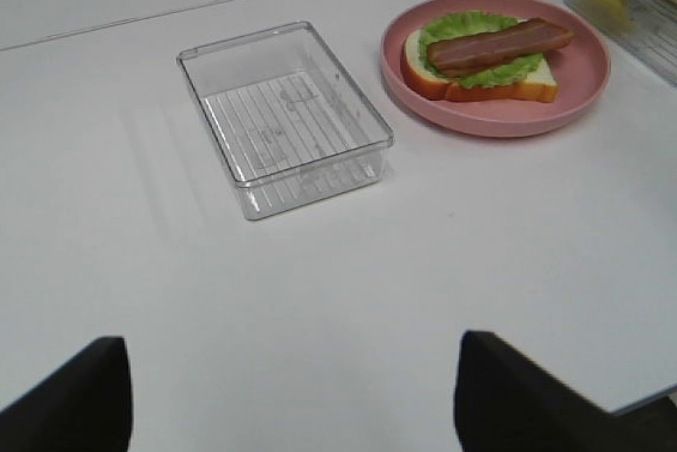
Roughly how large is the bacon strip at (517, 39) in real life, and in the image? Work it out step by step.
Real size ≈ 13.6 cm
Endpoints: (431, 61), (567, 28)
Apparent size = √((567 − 431)² + (61 − 28)²) = 140 px
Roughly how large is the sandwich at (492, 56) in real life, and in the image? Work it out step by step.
Real size ≈ 12.8 cm
Endpoints: (403, 56), (543, 56)
Apparent size = 543 − 403 = 140 px
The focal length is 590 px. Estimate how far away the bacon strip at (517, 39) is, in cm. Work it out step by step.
Depth = focal length × real size / apparent size = 590 × 13.6 / 140 = 57.3 cm
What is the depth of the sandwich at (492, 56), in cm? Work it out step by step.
Depth = focal length × real size / apparent size = 590 × 12.8 / 140 = 53.9 cm
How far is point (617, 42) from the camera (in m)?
0.614
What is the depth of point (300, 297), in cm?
42.5
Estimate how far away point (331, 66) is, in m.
0.539
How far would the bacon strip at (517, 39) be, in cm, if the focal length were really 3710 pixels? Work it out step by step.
Depth = focal length × real size / apparent size = 3710 × 13.6 / 140 = 360.4 cm
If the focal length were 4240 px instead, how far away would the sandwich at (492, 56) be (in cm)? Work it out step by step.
Depth = focal length × real size / apparent size = 4240 × 12.8 / 140 = 387.7 cm
